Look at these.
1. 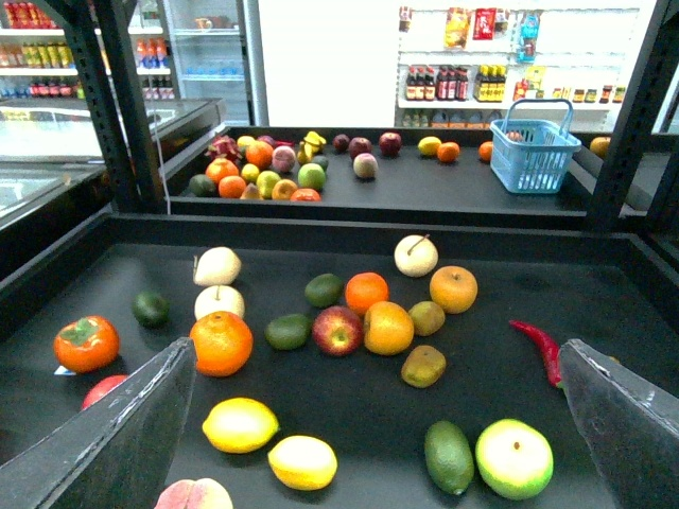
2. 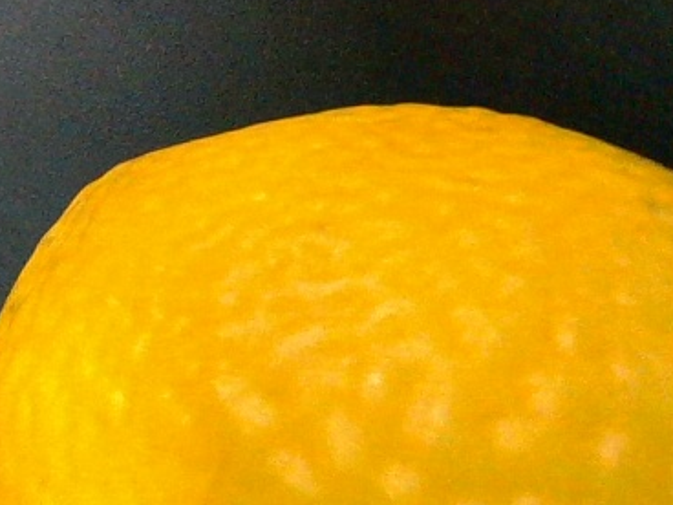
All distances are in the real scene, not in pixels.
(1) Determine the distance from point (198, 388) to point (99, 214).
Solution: ~25 millimetres
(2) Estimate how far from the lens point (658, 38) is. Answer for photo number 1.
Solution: 738 millimetres or so.
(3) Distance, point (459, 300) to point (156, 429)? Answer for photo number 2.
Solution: Somewhere around 25 millimetres.
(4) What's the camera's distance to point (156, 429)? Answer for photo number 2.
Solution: 56 millimetres, roughly.
